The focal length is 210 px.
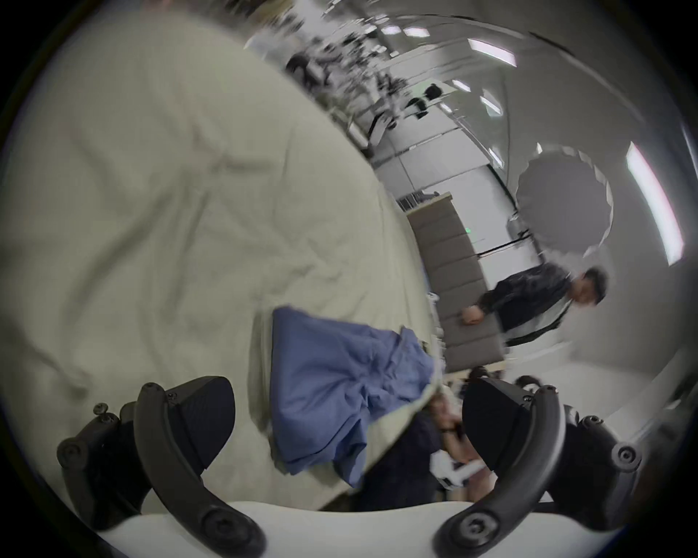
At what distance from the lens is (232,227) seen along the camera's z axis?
172mm

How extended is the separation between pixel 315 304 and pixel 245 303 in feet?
0.32

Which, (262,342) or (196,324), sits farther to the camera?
(262,342)

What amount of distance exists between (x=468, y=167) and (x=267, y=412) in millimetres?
3263

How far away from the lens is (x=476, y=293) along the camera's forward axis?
1.03m

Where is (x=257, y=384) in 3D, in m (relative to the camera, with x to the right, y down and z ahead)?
(-0.075, 0.086, 0.146)

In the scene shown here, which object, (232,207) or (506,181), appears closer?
(232,207)

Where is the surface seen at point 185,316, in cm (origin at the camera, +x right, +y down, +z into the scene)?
(-11.3, 2.5, 11.3)

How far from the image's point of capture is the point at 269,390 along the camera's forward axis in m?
0.15

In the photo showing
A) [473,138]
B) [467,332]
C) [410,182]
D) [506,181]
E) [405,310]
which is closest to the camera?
[405,310]

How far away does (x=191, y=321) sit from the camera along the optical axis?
115 millimetres

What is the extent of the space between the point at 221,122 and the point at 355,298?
13.22 inches

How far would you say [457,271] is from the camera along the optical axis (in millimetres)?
1130

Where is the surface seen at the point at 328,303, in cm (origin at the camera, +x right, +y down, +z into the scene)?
(-2.7, 3.1, 27.1)

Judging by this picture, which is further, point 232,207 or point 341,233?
point 341,233

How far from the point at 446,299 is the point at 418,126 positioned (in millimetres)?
3594

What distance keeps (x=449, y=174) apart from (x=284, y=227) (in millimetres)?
3034

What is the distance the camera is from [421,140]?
2880mm

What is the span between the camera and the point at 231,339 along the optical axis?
0.14 metres

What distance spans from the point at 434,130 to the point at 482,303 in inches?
132.49

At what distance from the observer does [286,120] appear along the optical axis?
34.8 centimetres

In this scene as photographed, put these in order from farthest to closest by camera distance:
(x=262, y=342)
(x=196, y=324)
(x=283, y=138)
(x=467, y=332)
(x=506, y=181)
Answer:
(x=506, y=181) > (x=467, y=332) > (x=283, y=138) > (x=262, y=342) > (x=196, y=324)

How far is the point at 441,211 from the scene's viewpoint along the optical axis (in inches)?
50.85
